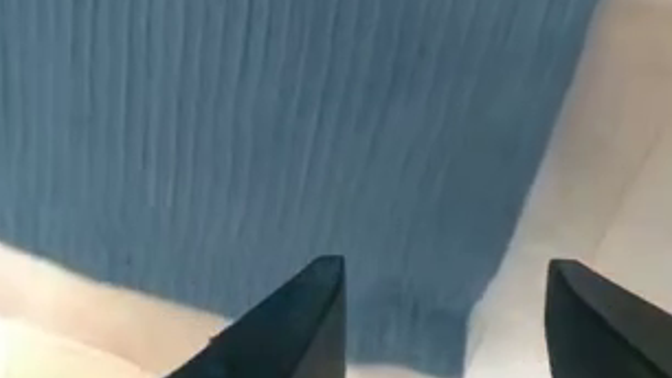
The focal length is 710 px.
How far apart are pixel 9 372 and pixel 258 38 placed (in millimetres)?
114

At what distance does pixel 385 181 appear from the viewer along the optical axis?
12.5 centimetres

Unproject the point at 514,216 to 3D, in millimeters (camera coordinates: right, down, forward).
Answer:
(31, 5, 121)

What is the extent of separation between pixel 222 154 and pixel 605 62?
6.8 centimetres

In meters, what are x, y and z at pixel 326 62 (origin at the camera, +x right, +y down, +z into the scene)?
(-0.001, -0.021, 0.118)

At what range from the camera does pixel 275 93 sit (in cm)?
12.3

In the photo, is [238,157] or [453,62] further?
[238,157]

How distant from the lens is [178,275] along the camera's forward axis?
15.0 cm

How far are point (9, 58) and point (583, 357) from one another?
0.370 ft

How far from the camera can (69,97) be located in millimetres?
136

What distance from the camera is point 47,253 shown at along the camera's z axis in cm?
15.8

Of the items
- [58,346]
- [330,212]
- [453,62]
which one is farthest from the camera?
[58,346]

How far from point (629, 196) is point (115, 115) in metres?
0.092

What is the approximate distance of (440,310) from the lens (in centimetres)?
13.5

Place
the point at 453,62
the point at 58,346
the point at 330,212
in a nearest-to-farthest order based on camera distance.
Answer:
1. the point at 453,62
2. the point at 330,212
3. the point at 58,346

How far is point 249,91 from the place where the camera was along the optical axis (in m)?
0.125

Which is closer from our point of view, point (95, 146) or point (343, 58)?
point (343, 58)

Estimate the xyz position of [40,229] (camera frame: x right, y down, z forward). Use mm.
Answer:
(-62, 8, 155)

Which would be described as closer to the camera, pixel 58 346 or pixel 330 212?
pixel 330 212

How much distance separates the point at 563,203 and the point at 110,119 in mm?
83

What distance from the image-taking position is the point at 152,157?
0.451 ft

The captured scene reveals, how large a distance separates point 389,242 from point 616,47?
5.2 cm

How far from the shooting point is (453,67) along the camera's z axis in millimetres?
111
